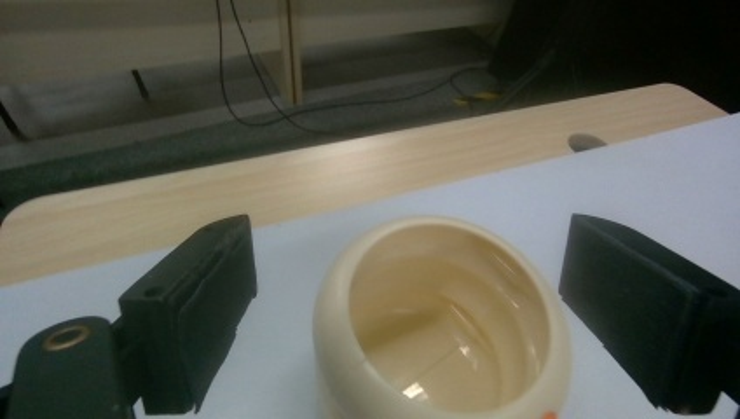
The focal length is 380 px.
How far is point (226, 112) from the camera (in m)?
1.446
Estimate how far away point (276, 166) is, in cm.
35.7
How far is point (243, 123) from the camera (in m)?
1.417
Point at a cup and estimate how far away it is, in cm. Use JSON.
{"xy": [442, 341], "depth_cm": 23.7}
